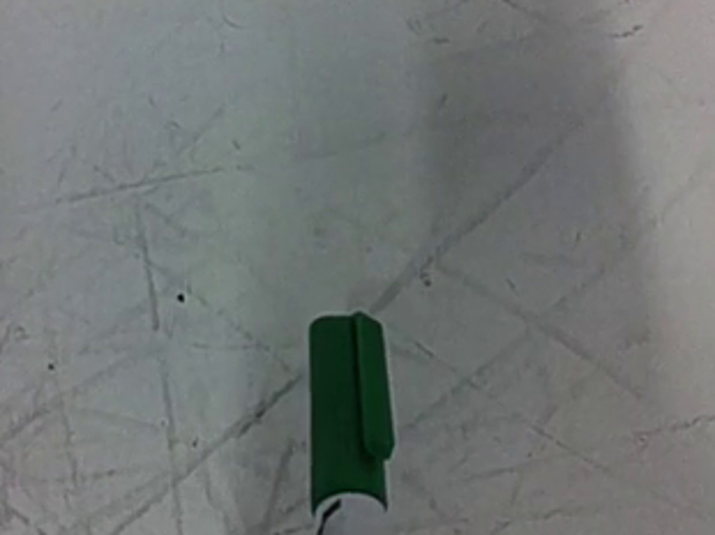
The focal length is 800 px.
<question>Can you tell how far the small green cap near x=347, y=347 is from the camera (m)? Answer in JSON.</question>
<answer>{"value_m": 0.129}</answer>
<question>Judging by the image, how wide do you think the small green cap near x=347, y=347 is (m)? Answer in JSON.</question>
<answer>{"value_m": 0.012}</answer>
